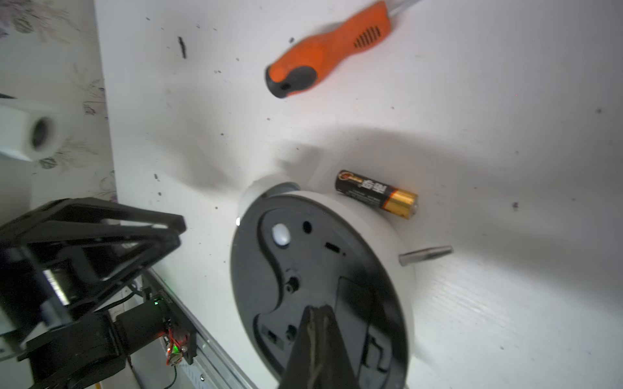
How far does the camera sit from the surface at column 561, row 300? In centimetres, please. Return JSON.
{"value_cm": 9.7}

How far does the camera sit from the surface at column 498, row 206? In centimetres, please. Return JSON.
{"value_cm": 10.6}

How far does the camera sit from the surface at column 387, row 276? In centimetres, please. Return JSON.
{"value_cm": 9.1}

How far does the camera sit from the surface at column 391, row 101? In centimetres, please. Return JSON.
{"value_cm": 12.8}

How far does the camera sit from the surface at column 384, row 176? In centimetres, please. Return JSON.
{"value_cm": 13.6}

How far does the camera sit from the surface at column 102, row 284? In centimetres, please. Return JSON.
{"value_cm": 15.9}

